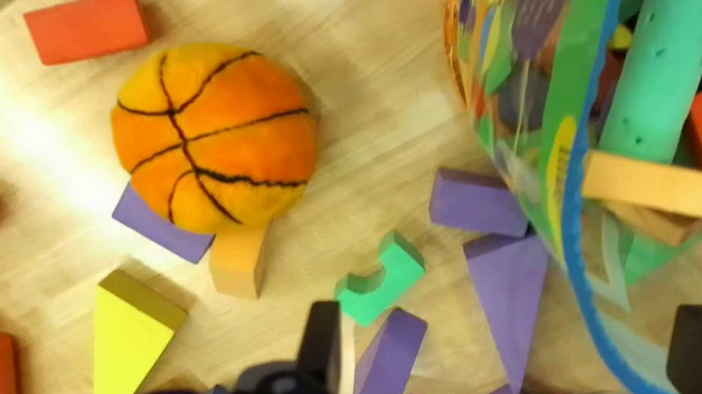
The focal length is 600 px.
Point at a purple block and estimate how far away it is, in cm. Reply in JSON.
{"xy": [197, 242], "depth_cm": 47.3}
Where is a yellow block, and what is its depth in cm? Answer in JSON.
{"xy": [237, 263], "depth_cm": 47.1}
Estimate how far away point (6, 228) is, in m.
0.510
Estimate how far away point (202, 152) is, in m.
0.383
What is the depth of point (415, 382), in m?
0.571
